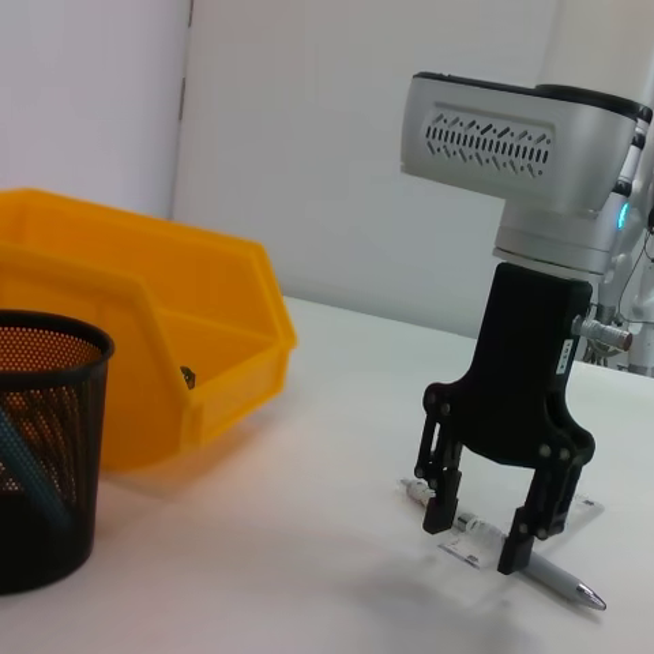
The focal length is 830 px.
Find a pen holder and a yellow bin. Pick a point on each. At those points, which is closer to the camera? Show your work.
Pen holder: at (52, 354), depth ≈ 40.8 cm
Yellow bin: at (183, 296), depth ≈ 57.4 cm
Comparison: 40.8 < 57.4
Closer: pen holder
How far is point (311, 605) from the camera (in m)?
0.393
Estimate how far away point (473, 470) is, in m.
0.566
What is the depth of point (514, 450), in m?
0.388
